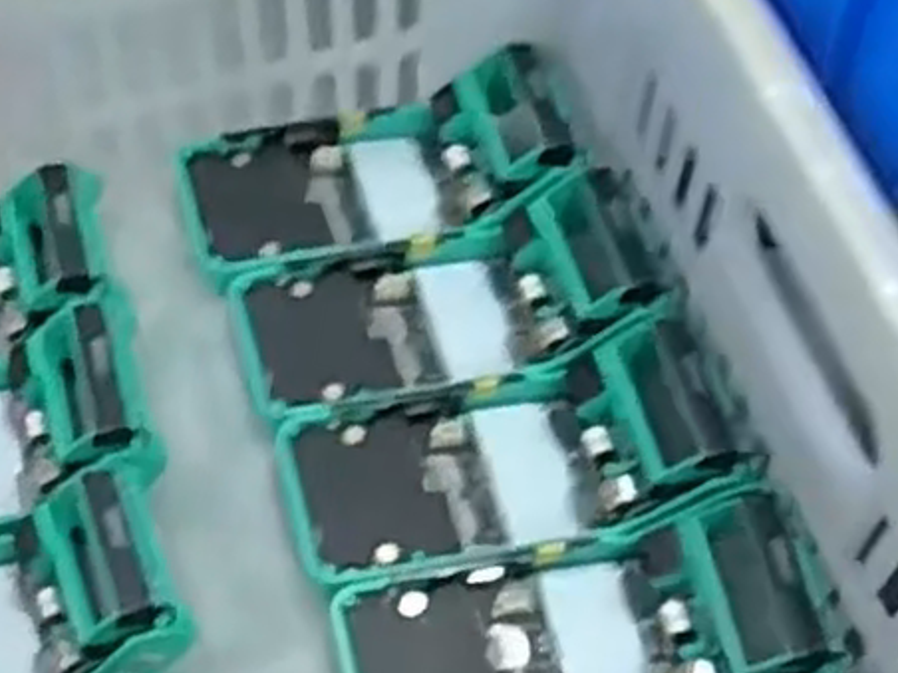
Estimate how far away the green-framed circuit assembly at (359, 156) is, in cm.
60.1
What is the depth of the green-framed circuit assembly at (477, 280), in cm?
57.4
